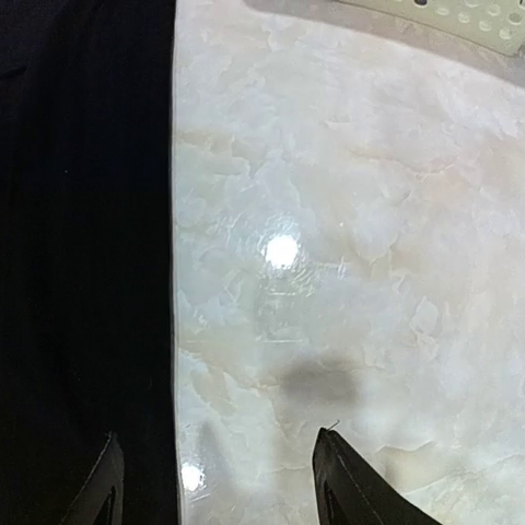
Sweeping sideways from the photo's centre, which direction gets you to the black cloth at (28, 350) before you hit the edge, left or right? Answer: left
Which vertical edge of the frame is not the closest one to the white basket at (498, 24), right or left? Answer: left
